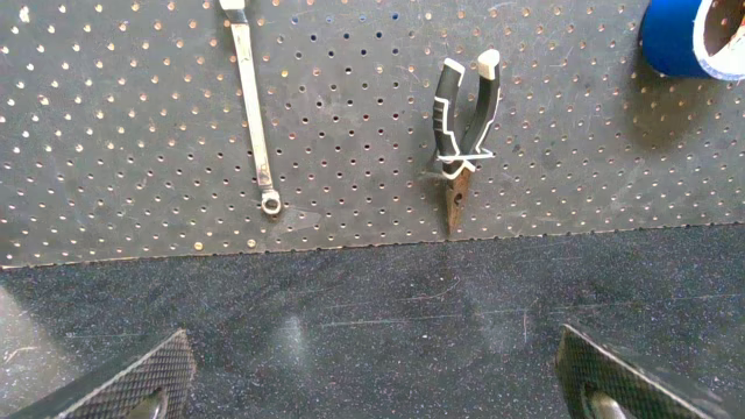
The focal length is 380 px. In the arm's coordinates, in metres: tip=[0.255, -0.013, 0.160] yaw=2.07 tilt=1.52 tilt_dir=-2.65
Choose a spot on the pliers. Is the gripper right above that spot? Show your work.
Pliers: pixel (461, 151)
Going straight down, the gripper lands: below the image
Offset right in the image ≈ 0.067 m
Offset up in the image ≈ 0.239 m
Image right, in the arm's axes = (cos(yaw), sin(yaw)) = (cos(2.07), sin(2.07)) = (-0.479, 0.878)
Image up, in the arm's axes = (-sin(yaw), cos(yaw)) = (-0.878, -0.479)
Move = offset right × image right + offset up × image up = 0.067 × (-0.479, 0.878) + 0.239 × (-0.878, -0.479) = (-0.242, -0.056) m
Target = tip + move = (0.255, -0.013) + (-0.242, -0.056) = (0.013, -0.069) m
Distance to move = √((-0.242)² + (-0.056)²) = 0.248 m
Lined up (within 0.02 m)? 0.248 ≥ 0.02, so no
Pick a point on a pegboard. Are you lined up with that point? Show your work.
Pegboard: pixel (128, 182)
Going straight down, the gripper lands: below the image
Offset right in the image ≈ -0.229 m
Offset up in the image ≈ 0.228 m
Image right, in the arm's axes = (cos(yaw), sin(yaw)) = (cos(2.07), sin(2.07)) = (-0.479, 0.878)
Image up, in the arm's axes = (-sin(yaw), cos(yaw)) = (-0.878, -0.479)
Move = offset right × image right + offset up × image up = -0.229 × (-0.479, 0.878) + 0.228 × (-0.878, -0.479) = (-0.090, -0.310) m
Target = tip + move = (0.255, -0.013) + (-0.090, -0.310) = (0.165, -0.323) m
Distance to move = √((-0.090)² + (-0.310)²) = 0.323 m
Lined up (within 0.02 m)? 0.323 ≥ 0.02, so no
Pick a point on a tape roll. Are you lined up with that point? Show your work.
Tape roll: pixel (692, 28)
Going straight down, the gripper lands: below the image
Offset right in the image ≈ 0.218 m
Offset up in the image ≈ 0.242 m
Image right, in the arm's axes = (cos(yaw), sin(yaw)) = (cos(2.07), sin(2.07)) = (-0.479, 0.878)
Image up, in the arm's axes = (-sin(yaw), cos(yaw)) = (-0.878, -0.479)
Move = offset right × image right + offset up × image up = 0.218 × (-0.479, 0.878) + 0.242 × (-0.878, -0.479) = (-0.317, 0.075) m
Target = tip + move = (0.255, -0.013) + (-0.317, 0.075) = (-0.062, 0.062) m
Distance to move = √((-0.317)² + 0.075²) = 0.326 m
Lined up (within 0.02 m)? 0.326 ≥ 0.02, so no
